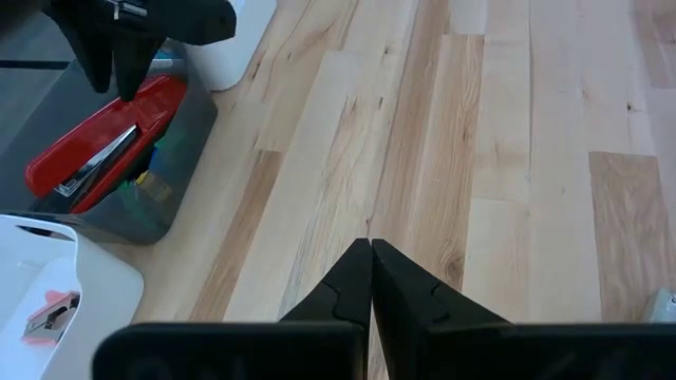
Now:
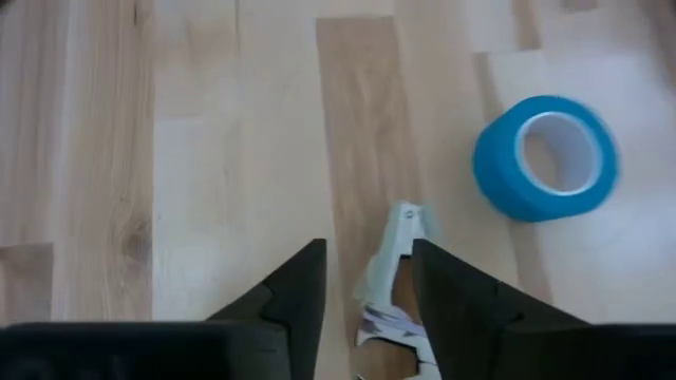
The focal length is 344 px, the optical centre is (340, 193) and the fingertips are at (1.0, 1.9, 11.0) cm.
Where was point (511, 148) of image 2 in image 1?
out of view
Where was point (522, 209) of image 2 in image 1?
out of view
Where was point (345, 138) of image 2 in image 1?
[611, 235]
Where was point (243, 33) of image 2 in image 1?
[534, 155]
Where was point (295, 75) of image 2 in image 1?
[571, 186]
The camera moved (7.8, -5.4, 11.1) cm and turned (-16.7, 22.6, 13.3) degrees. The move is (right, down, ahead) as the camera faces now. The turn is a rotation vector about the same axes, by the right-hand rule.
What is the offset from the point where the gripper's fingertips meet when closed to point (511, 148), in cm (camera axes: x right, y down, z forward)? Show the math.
Match in image 1: out of view, so can't triangulate
Estimated depth ≈ 16.3 cm
Right of the camera = (x - centre x) * depth / focal length = (511 - 340) * 16.3 / 344 = 8.1 cm
Down from the camera = (y - centre y) * depth / focal length = (148 - 193) * 16.3 / 344 = -2.1 cm
From the fingertips = (right, down, depth) - fingertips = (8.1, -2.1, 16.3) - (1.0, 1.9, 11.0) = (7.1, -4.0, 5.3) cm
Between the fingers? no
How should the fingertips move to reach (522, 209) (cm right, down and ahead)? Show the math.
Match in image 1: out of view, so can't triangulate
Estimated depth ≈ 16.6 cm
Right of the camera = (x - centre x) * depth / focal length = (522 - 340) * 16.6 / 344 = 8.8 cm
Down from the camera = (y - centre y) * depth / focal length = (209 - 193) * 16.6 / 344 = 0.8 cm
From the fingertips = (right, down, depth) - fingertips = (8.8, 0.8, 16.6) - (1.0, 1.9, 11.0) = (7.8, -1.1, 5.6) cm
Between the fingers? no
